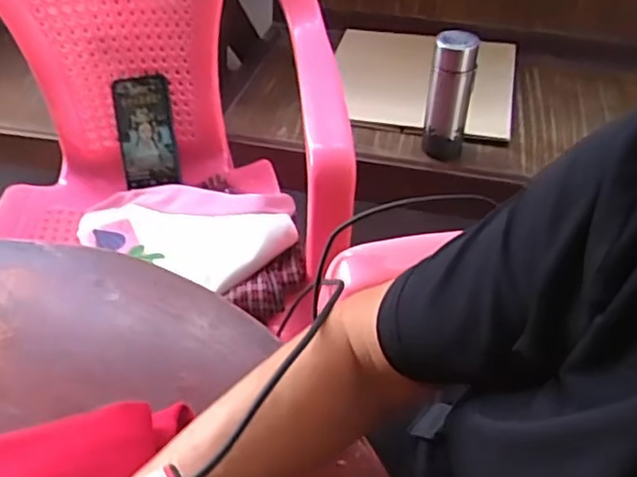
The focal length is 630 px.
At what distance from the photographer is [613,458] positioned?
0.783ft

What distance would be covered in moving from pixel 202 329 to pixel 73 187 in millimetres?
440

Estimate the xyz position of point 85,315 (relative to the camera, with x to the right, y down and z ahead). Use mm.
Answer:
(-197, 65, 533)

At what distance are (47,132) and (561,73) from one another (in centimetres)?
86.8

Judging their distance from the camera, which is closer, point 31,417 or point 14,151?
point 31,417

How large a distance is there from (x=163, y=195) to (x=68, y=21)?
24.9cm

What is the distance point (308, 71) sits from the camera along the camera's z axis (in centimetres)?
67.7

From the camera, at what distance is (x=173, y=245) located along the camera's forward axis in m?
0.736

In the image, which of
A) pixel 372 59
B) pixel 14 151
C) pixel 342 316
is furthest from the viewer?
pixel 372 59

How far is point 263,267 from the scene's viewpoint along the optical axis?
68.5cm

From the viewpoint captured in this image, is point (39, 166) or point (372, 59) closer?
point (39, 166)

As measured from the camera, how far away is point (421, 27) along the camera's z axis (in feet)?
3.903

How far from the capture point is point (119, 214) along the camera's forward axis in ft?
2.569

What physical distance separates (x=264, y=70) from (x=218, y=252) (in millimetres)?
525

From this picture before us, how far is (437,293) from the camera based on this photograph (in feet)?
1.096

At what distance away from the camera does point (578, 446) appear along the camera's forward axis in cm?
25.4

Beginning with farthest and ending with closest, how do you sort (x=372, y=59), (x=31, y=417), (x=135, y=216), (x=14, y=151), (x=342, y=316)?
(x=372, y=59) > (x=14, y=151) > (x=135, y=216) > (x=31, y=417) > (x=342, y=316)

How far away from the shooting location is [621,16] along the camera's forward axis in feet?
3.554

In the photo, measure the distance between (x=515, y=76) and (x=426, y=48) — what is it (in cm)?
18.8

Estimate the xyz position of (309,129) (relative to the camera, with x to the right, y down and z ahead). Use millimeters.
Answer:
(-9, -111, 645)

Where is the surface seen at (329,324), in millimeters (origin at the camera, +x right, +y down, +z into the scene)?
(6, 53, 386)

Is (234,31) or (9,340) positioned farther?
(234,31)

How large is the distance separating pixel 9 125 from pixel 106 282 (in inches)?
24.36
